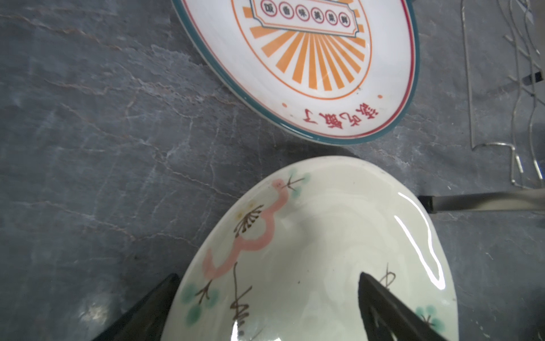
Can you tell me how I should move the hand, sideways, vertically and forward or back, to get to the flower-painted whitish plate @ 330,220, in cm?
Answer: 3.9 right / 0.8 up / 3.4 forward
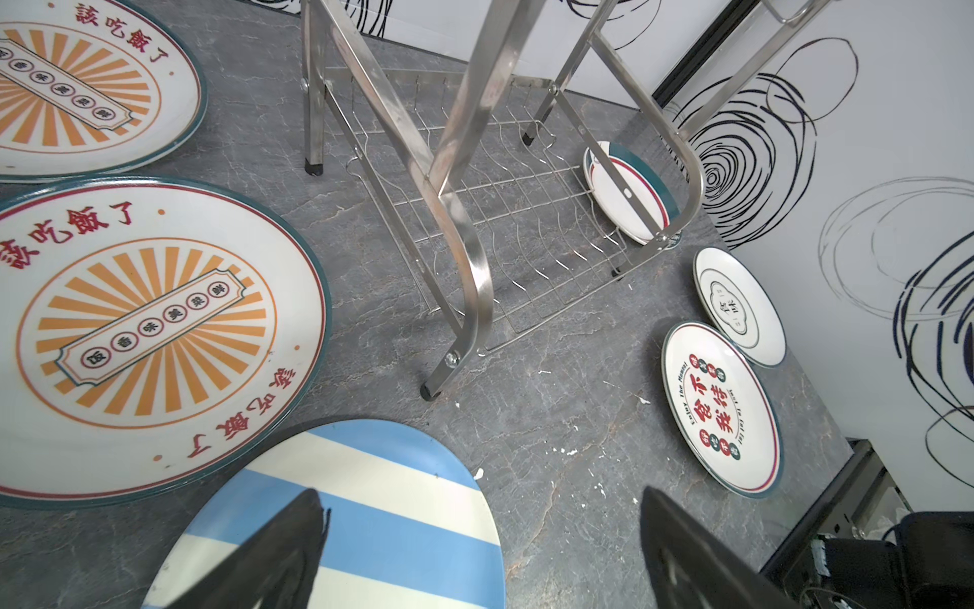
Can you tell me how I should move the hand, sideways, vertically and forward or back, to get to the blue-white striped plate @ 414,544, in cm?
Answer: 4.7 left / 15.2 down / 8.1 forward
